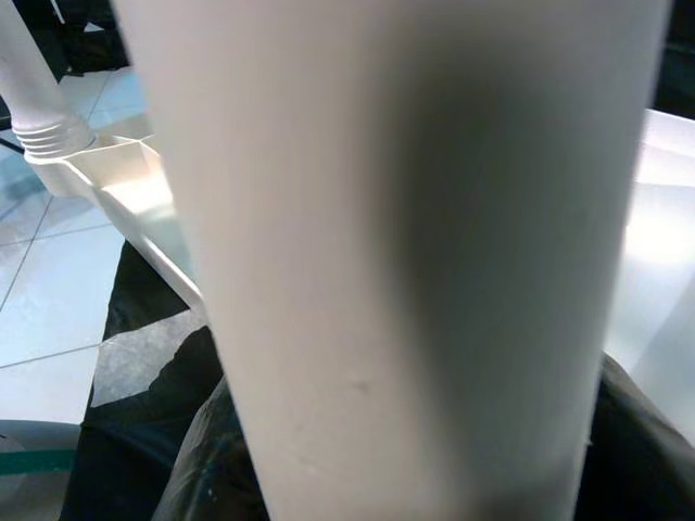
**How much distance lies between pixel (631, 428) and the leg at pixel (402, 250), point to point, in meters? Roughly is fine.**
0.05 m

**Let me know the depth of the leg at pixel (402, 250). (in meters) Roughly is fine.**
0.04 m

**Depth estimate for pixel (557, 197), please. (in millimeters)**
46 mm

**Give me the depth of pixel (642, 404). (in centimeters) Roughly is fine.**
6 cm

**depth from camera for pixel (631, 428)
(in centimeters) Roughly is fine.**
6 cm

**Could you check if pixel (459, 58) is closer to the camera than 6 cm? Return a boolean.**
true

